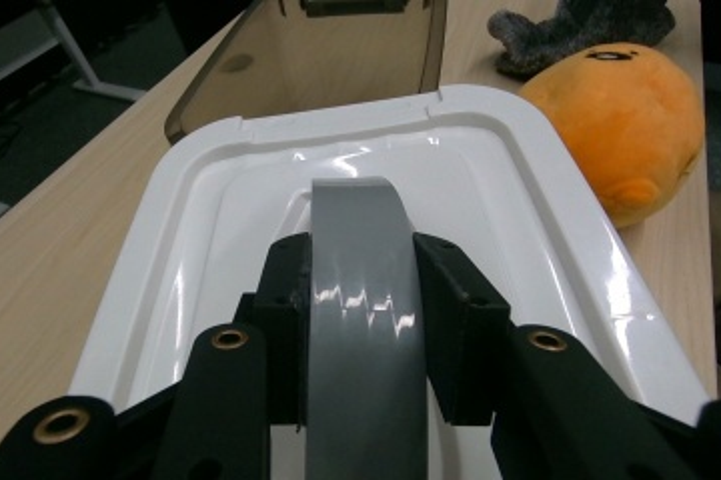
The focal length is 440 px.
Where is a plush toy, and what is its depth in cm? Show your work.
Location: (615, 95)
Opposite edges: (581, 53), (678, 187)
Size in the image = √((678 - 581)² + (187 - 53)²) = 165 px
Physical size ≈ 10.9 cm
Depth = focal length · physical size / size in the image = 440 · 10.9 / 165 = 29.1 cm
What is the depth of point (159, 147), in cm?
48.5
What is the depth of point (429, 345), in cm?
8.6
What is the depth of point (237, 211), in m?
0.183
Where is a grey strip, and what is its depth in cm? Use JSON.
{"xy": [367, 435], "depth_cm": 7.9}
